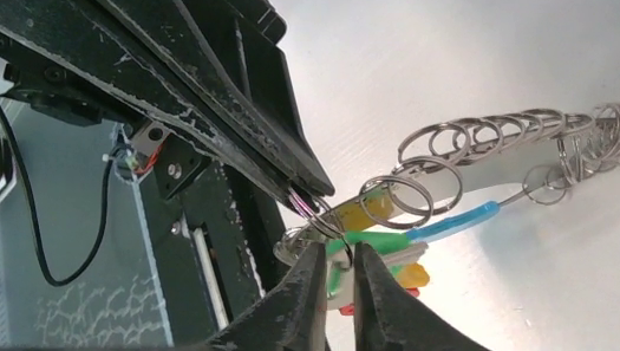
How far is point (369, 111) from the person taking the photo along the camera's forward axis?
0.356m

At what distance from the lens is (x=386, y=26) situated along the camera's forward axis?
1.180 ft

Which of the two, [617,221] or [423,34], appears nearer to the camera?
[617,221]

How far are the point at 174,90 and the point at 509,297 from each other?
21.1cm

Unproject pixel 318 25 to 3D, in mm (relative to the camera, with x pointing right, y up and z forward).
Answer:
(7, 118, 405)

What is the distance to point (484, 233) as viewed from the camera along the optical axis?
28.6 centimetres

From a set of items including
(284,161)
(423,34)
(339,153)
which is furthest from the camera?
(339,153)

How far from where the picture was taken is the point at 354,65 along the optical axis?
1.222ft

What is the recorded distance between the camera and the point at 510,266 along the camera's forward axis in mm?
272

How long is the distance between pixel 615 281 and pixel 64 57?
25.1 cm

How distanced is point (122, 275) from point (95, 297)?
0.059 meters

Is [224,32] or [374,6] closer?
[224,32]

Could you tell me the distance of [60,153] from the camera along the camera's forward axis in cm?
67.3

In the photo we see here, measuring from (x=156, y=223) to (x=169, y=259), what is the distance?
43 millimetres

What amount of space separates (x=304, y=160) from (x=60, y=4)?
79 mm

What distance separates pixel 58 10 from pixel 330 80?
10.12 inches

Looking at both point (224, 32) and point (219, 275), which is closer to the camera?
point (224, 32)

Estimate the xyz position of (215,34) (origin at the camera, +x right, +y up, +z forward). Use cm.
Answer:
(-3.2, 4.9, 18.1)

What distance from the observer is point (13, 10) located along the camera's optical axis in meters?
0.143

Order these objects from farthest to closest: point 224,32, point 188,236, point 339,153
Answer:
point 188,236
point 339,153
point 224,32

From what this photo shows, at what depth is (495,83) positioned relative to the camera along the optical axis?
297mm

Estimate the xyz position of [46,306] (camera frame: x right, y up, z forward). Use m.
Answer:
(-0.318, -0.160, 0.630)

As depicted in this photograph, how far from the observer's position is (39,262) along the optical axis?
2.170 feet
